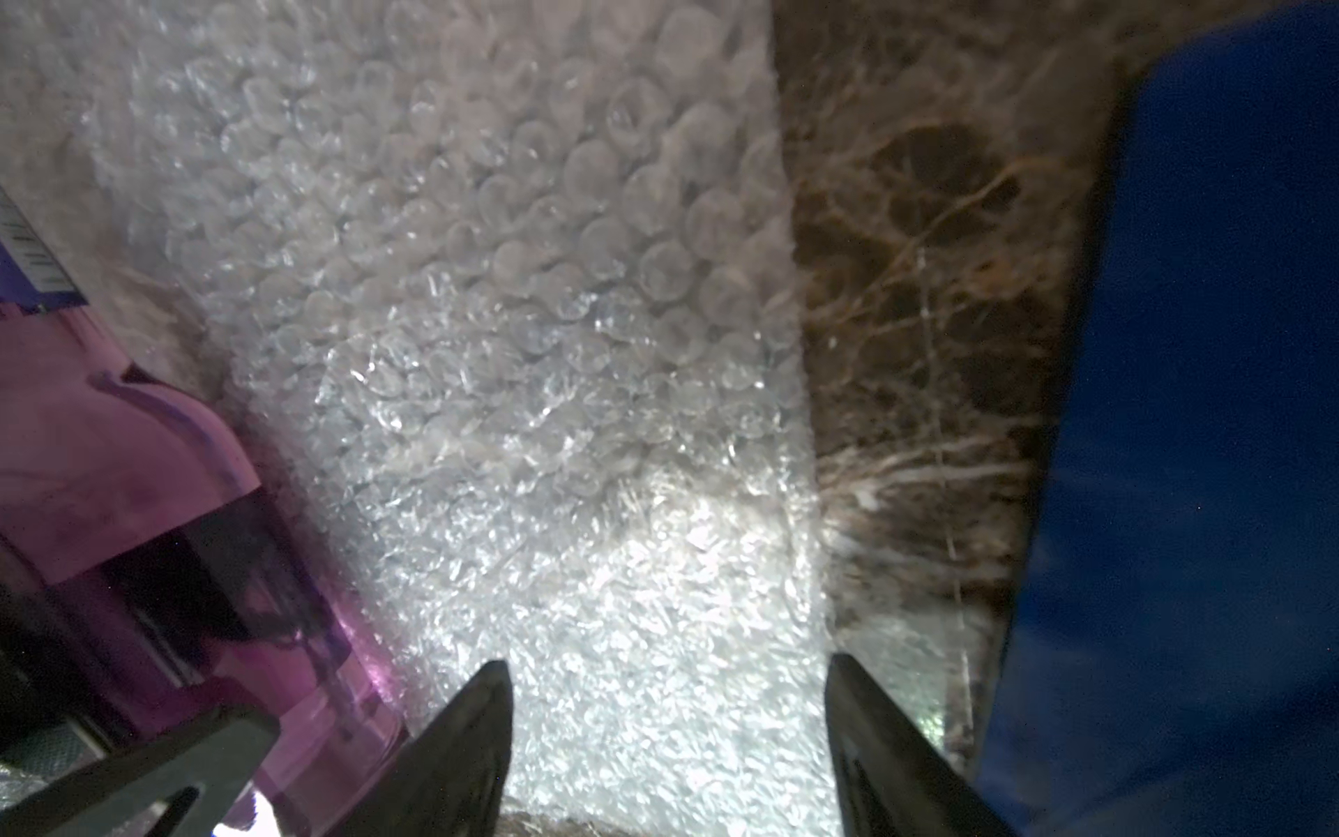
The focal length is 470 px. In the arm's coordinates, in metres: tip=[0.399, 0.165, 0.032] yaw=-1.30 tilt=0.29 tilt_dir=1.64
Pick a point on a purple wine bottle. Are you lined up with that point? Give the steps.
Purple wine bottle: pixel (169, 612)
Going straight down, the gripper lands at: (694, 605)
Gap right in the picture ≈ -0.119 m
Gap up in the picture ≈ 0.000 m
Picture right, in the arm's axes = (cos(yaw), sin(yaw)) = (cos(-1.30), sin(-1.30)) = (0.267, -0.964)
Picture up, in the arm's axes = (-sin(yaw), cos(yaw)) = (0.964, 0.267)
Move = gap right * picture right + gap up * picture up = -0.119 * (0.267, -0.964) + 0.000 * (0.964, 0.267) = (-0.032, 0.115) m
New position = tip + move = (0.399, 0.165) + (-0.032, 0.115) = (0.367, 0.280) m
Length of the move = sqrt((-0.032)^2 + 0.115^2) = 0.119 m
Lined up (within 0.02 m)? 0.119 >= 0.02, so no
